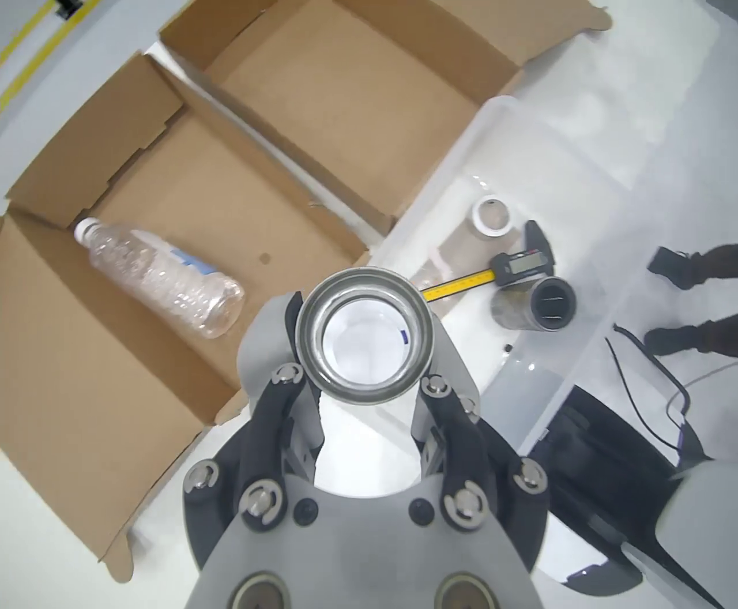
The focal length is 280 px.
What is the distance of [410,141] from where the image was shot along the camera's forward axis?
12.65 inches

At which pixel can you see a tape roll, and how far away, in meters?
(492, 215), 0.317 meters

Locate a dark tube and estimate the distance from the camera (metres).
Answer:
(550, 306), 0.264 metres

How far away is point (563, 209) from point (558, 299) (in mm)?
120

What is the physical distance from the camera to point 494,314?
31.1 centimetres

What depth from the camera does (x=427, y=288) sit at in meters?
0.32

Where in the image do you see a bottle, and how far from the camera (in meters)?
(161, 276), 0.253 meters

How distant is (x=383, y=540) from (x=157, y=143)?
0.44m

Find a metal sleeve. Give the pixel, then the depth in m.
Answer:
[365,283], 0.103 m

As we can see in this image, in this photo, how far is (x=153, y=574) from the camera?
29.9cm

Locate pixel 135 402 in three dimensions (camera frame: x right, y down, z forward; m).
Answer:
(-0.216, 0.082, 0.251)

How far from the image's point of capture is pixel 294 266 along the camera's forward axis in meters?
0.31

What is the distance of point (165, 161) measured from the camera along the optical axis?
1.027 ft

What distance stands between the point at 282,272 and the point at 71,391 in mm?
250

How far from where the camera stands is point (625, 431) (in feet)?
2.22

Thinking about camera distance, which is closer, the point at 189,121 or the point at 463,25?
the point at 463,25

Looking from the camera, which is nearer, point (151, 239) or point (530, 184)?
point (151, 239)

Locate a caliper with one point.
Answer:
(519, 266)

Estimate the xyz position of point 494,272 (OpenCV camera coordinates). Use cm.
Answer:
(14.7, -4.8, 30.7)

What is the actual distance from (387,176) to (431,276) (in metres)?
0.13

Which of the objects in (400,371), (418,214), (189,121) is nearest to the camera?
(400,371)

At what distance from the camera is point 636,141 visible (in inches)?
13.01
